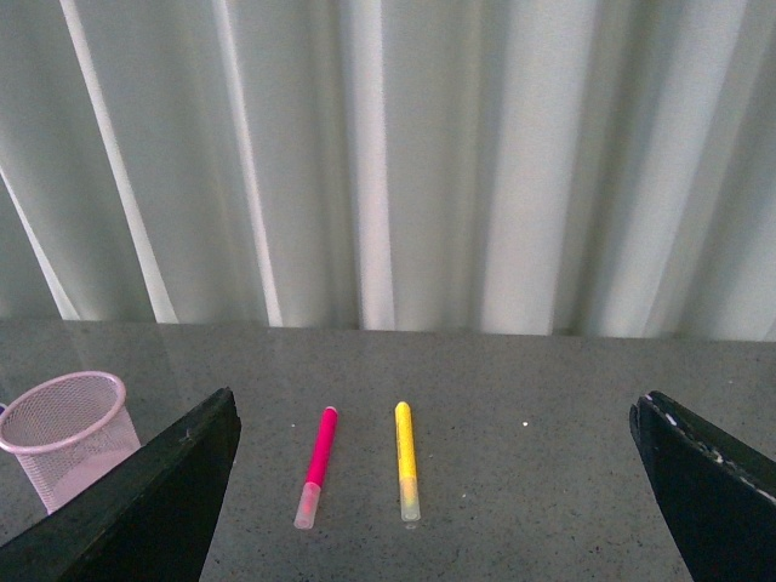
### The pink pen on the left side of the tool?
yes

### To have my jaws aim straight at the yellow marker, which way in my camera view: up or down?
Nudge it down.

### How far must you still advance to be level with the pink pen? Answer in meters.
About 0.20m along the axis.

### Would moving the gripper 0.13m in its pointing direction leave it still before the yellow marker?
yes

